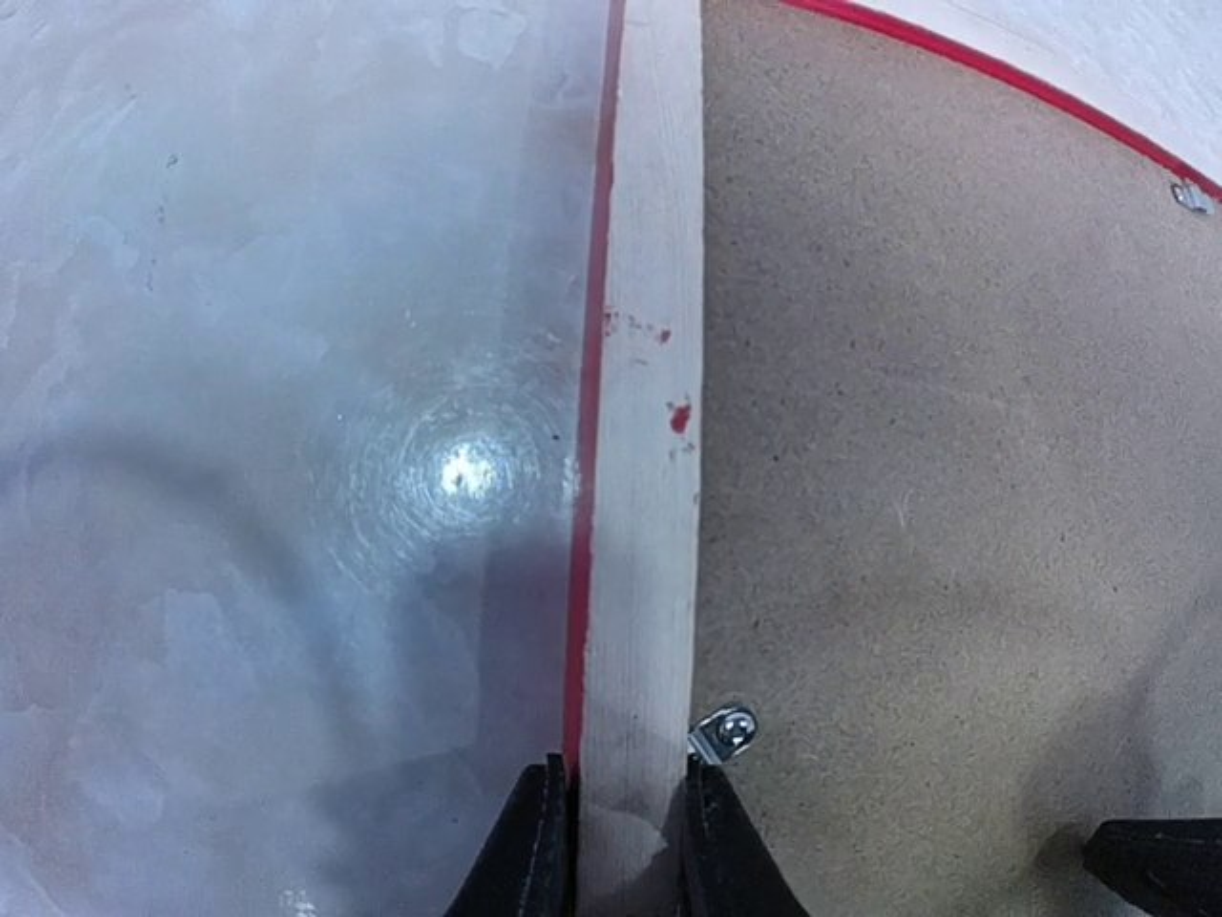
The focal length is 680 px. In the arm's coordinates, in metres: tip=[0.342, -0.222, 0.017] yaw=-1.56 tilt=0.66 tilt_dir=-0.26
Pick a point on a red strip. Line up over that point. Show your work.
Red strip: pixel (919, 37)
Going straight down, the gripper lands at: (621, 793)
Error right in the picture ≈ 0.083 m
Error up in the picture ≈ 0.164 m
Picture right, in the arm's axes = (cos(yaw), sin(yaw)) = (cos(-1.56), sin(-1.56)) = (0.011, -1.000)
Picture up, in the arm's axes = (-sin(yaw), cos(yaw)) = (1.000, 0.011)
Move = error right × picture right + error up × picture up = 0.083 × (0.011, -1.000) + 0.164 × (1.000, 0.011) = (0.165, -0.081) m
New position = tip + move = (0.342, -0.222) + (0.165, -0.081) = (0.507, -0.303) m
Distance to move = √(0.165² + (-0.081)²) = 0.184 m
Lined up before moving (within 0.02 m)? 0.184 ≥ 0.02, so no
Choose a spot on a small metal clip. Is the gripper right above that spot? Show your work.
Small metal clip: pixel (728, 730)
Going straight down, the gripper lands at: (621, 793)
Error right in the picture ≈ 0.017 m
Error up in the picture ≈ 0.009 m
Picture right, in the arm's axes = (cos(yaw), sin(yaw)) = (cos(-1.56), sin(-1.56)) = (0.011, -1.000)
Picture up, in the arm's axes = (-sin(yaw), cos(yaw)) = (1.000, 0.011)
Move = error right × picture right + error up × picture up = 0.017 × (0.011, -1.000) + 0.009 × (1.000, 0.011) = (0.009, -0.017) m
New position = tip + move = (0.342, -0.222) + (0.009, -0.017) = (0.351, -0.239) m
Distance to move = √(0.009² + (-0.017)²) = 0.019 m
Lined up (within 0.02 m)? 0.019 < 0.02, so yes
